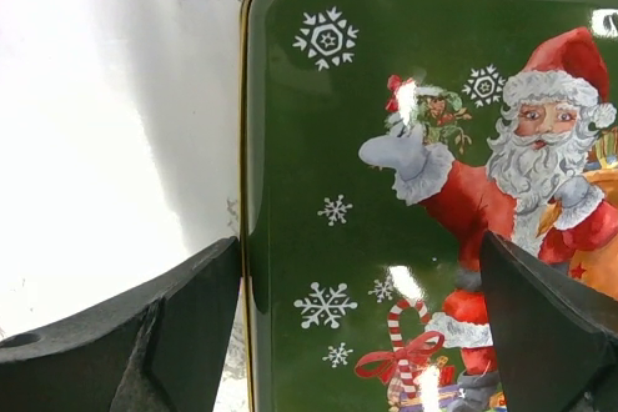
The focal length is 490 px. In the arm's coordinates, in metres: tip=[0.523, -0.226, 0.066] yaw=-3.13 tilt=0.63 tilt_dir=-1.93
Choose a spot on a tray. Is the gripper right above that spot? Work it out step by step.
Tray: at (430, 106)
Going straight down, the gripper lands at: (359, 245)
Error right in the image: about 0.016 m
Error up in the image: about 0.043 m
Image right, in the arm's axes = (cos(yaw), sin(yaw)) = (cos(-3.13), sin(-3.13)) = (-1.000, -0.012)
Image up, in the arm's axes = (-sin(yaw), cos(yaw)) = (0.012, -1.000)
Move = error right * image right + error up * image up = 0.016 * (-1.000, -0.012) + 0.043 * (0.012, -1.000) = (-0.015, -0.043) m
Goal = tip + move = (0.523, -0.226) + (-0.015, -0.043) = (0.508, -0.269) m
Length of the move = sqrt((-0.015)^2 + (-0.043)^2) = 0.046 m
Lined up (within 0.02 m)? 0.046 >= 0.02, so no
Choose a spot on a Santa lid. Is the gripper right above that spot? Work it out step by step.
Santa lid: at (566, 70)
Going straight down, the gripper lands at: (359, 245)
Error right in the image: about 0.057 m
Error up in the image: about 0.051 m
Image right, in the arm's axes = (cos(yaw), sin(yaw)) = (cos(-3.13), sin(-3.13)) = (-1.000, -0.012)
Image up, in the arm's axes = (-sin(yaw), cos(yaw)) = (0.012, -1.000)
Move = error right * image right + error up * image up = 0.057 * (-1.000, -0.012) + 0.051 * (0.012, -1.000) = (-0.056, -0.052) m
Goal = tip + move = (0.523, -0.226) + (-0.056, -0.052) = (0.467, -0.278) m
Length of the move = sqrt((-0.056)^2 + (-0.052)^2) = 0.076 m
Lined up (within 0.02 m)? 0.076 >= 0.02, so no
